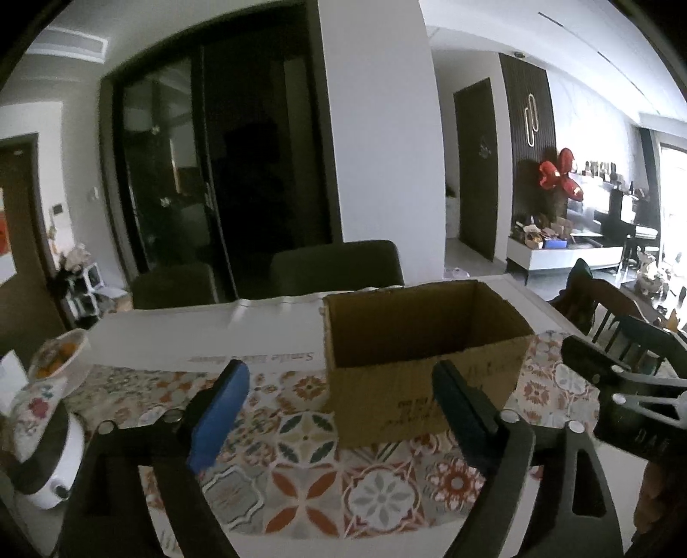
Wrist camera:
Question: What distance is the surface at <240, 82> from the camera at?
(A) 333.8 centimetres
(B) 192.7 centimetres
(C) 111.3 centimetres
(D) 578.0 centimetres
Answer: C

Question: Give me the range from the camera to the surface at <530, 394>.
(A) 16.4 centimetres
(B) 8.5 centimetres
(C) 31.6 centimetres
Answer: C

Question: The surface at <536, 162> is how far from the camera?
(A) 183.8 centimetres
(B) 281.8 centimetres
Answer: A

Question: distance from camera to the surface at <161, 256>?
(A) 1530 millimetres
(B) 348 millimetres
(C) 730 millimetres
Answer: A

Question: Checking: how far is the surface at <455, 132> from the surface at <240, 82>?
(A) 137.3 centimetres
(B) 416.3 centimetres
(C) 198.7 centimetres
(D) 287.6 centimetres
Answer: D

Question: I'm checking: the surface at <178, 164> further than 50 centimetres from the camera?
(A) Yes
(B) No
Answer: A

